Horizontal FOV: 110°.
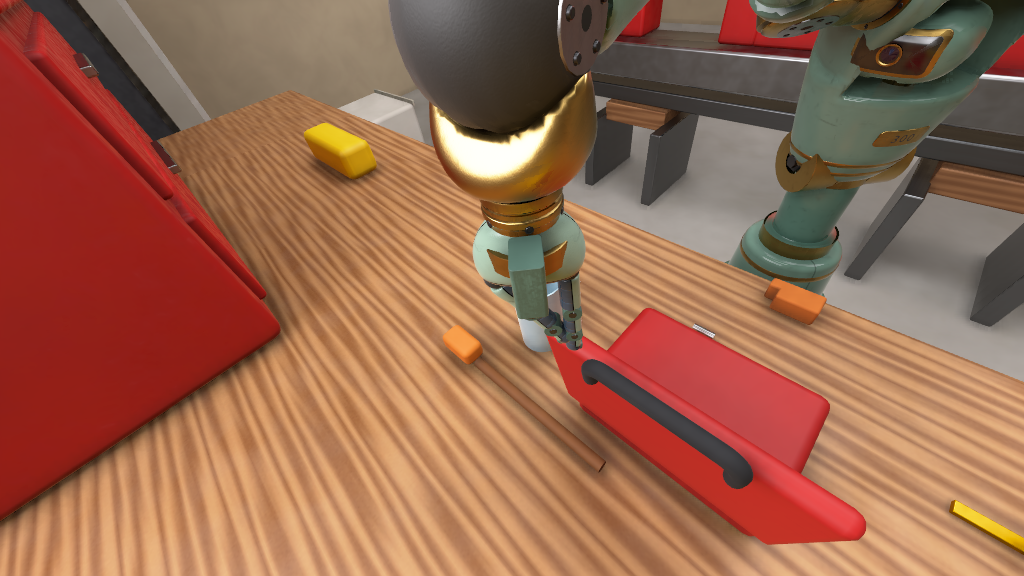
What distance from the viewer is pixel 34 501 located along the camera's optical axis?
1.637ft

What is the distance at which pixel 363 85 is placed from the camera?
12.267 feet

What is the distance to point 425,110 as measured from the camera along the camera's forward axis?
366.4 cm

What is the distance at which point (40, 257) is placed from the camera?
1.306ft

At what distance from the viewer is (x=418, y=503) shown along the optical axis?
0.43 metres

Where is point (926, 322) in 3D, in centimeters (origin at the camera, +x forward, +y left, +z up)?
(142.0, -160.8, -13.4)

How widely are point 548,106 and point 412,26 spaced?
4.4 cm

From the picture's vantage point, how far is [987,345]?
1.33 metres

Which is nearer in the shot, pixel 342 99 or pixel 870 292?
pixel 870 292

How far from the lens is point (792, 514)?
21.8 centimetres

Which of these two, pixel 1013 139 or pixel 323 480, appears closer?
pixel 323 480

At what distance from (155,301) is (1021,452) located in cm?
103.4

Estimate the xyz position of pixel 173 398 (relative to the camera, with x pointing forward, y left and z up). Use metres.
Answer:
(0.558, 0.517, -0.169)

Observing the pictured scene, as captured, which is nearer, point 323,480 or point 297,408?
point 323,480

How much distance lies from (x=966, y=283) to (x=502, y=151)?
233.9 centimetres

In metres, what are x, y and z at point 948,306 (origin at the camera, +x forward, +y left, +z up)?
(1.453, -1.734, -0.073)

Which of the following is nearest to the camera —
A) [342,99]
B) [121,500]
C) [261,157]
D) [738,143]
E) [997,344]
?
[121,500]

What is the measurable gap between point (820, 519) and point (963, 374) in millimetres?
463

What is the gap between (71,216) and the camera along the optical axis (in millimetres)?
401

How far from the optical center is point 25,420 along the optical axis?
1.474ft

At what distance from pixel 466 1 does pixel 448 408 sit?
1.608 feet

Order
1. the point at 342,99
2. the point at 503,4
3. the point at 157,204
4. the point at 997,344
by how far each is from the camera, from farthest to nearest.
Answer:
the point at 342,99 → the point at 997,344 → the point at 157,204 → the point at 503,4

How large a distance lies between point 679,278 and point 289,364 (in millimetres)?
663
